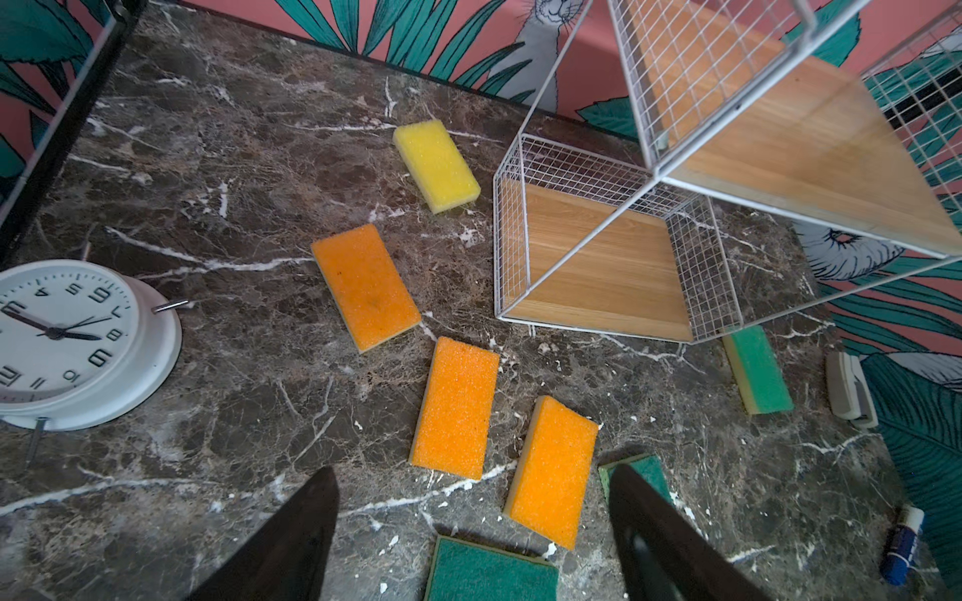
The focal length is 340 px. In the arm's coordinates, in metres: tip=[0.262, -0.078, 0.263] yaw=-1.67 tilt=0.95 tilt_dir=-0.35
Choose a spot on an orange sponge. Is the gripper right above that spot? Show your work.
Orange sponge: pixel (459, 395)
Going straight down, the gripper lands at: (381, 466)
Gap right in the image ~ 0.066 m
Gap up in the image ~ 0.060 m
Image right, in the arm's axes = (cos(yaw), sin(yaw)) = (cos(-1.67), sin(-1.67)) = (-0.099, -0.995)
Image up, in the arm's axes = (-sin(yaw), cos(yaw)) = (0.995, -0.099)
Move = gap right * image right + gap up * image up = 0.066 * (-0.099, -0.995) + 0.060 * (0.995, -0.099) = (0.053, -0.072) m
New position = tip + move = (0.262, -0.078) + (0.053, -0.072) = (0.315, -0.150) m
Distance to move = sqrt(0.053**2 + (-0.072)**2) = 0.089 m
Lined up (within 0.02 m)? 0.089 >= 0.02, so no
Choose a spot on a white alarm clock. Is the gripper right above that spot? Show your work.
White alarm clock: pixel (88, 349)
Going straight down, the gripper lands at: (381, 466)
Gap right in the image ~ -0.216 m
Gap up in the image ~ 0.072 m
Image right, in the arm's axes = (cos(yaw), sin(yaw)) = (cos(-1.67), sin(-1.67)) = (-0.099, -0.995)
Image up, in the arm's axes = (-sin(yaw), cos(yaw)) = (0.995, -0.099)
Move = gap right * image right + gap up * image up = -0.216 * (-0.099, -0.995) + 0.072 * (0.995, -0.099) = (0.093, 0.208) m
New position = tip + move = (0.262, -0.078) + (0.093, 0.208) = (0.355, 0.130) m
Distance to move = sqrt(0.093**2 + 0.208**2) = 0.228 m
Lined up (within 0.02 m)? 0.228 >= 0.02, so no
